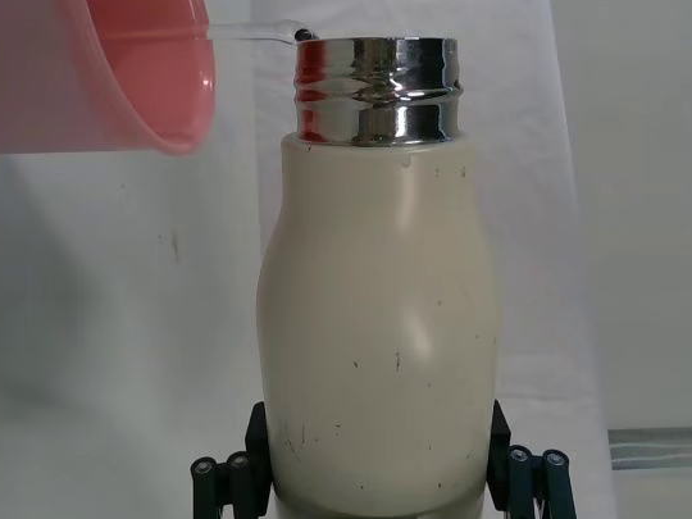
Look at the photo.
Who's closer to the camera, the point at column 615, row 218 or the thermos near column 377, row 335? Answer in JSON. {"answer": "thermos near column 377, row 335"}
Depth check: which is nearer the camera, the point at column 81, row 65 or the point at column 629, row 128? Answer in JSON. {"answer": "point at column 81, row 65"}
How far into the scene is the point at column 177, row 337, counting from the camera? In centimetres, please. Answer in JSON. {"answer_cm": 27.3}
